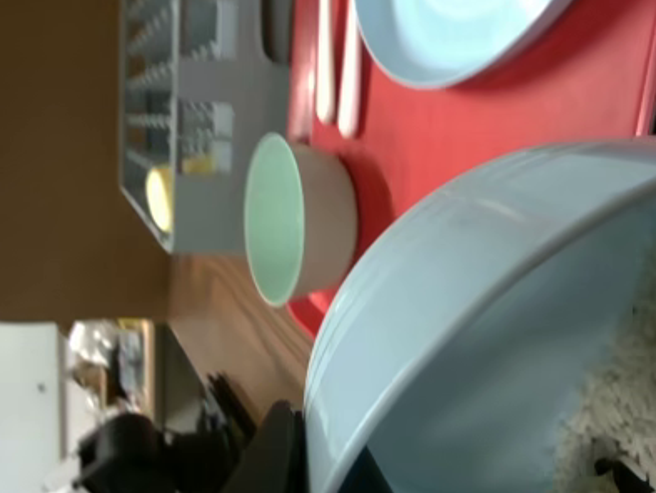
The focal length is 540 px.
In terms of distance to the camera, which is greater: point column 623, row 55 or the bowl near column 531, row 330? Point column 623, row 55
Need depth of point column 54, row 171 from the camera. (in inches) Approximately 37.1 in
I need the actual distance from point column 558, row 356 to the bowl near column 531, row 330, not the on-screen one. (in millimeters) Approximately 13 mm
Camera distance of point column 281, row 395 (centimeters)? Approximately 50.9 cm
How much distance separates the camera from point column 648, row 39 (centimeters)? Approximately 18.4 cm
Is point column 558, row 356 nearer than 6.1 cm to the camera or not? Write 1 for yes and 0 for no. 0
